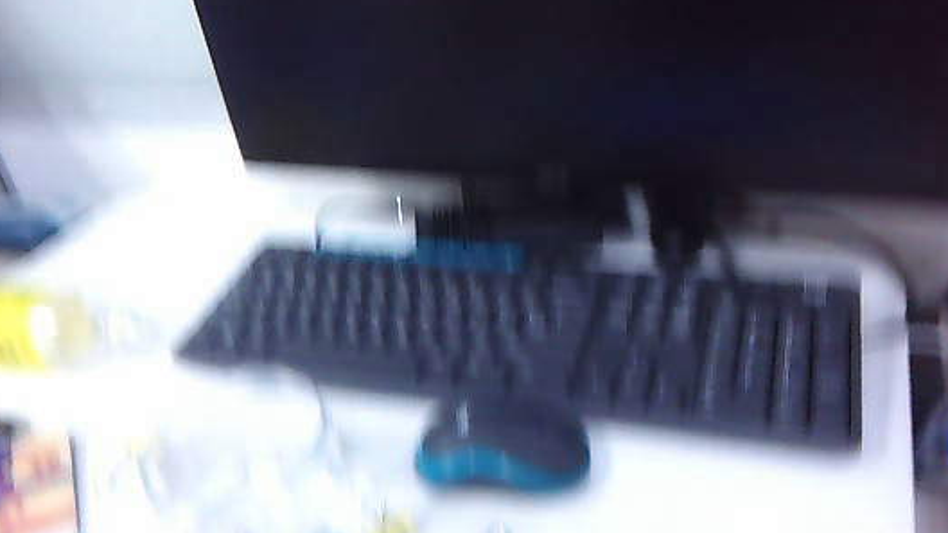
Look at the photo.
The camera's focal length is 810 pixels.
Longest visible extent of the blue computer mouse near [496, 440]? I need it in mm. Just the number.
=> 89
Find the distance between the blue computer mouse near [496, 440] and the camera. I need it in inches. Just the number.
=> 17.1
